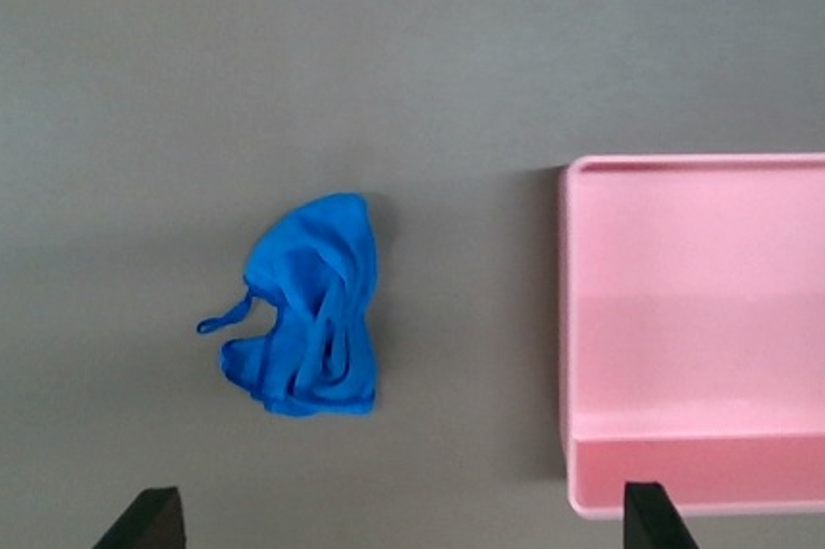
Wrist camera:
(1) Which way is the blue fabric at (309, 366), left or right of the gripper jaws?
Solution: left
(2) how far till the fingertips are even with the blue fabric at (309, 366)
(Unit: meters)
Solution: 0.362 meters
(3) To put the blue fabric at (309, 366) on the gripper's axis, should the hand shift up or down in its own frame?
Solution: down
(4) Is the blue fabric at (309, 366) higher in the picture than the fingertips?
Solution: yes
